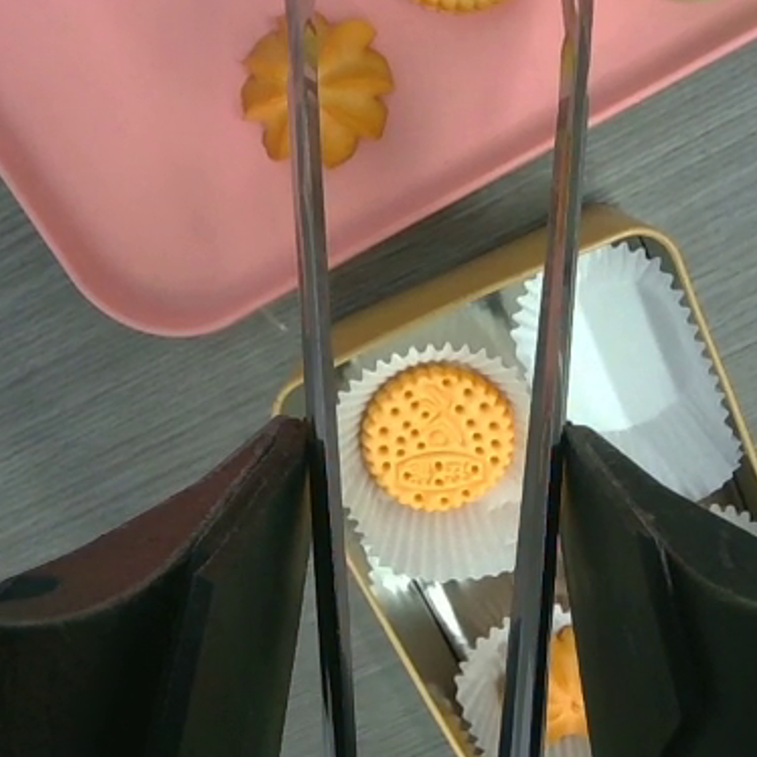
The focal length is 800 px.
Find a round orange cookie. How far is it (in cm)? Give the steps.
Pixel: (438, 430)
Edge pixels: (361, 437), (513, 437)
Size in pixels = 513 - 361 = 152 px
Physical size ≈ 4.7 cm
Distance from the camera = focal length * physical size / size in pixels = 800 * 4.7 / 152 = 24.7 cm
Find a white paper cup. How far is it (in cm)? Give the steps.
Pixel: (470, 541)
Edge pixels: (433, 349), (433, 579)
Size in pixels = 579 - 349 = 230 px
Physical size ≈ 7.2 cm
Distance from the camera = focal length * physical size / size in pixels = 800 * 7.2 / 230 = 25.0 cm
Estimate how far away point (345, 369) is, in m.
0.245
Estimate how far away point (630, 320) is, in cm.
23.1
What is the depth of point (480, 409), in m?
0.247
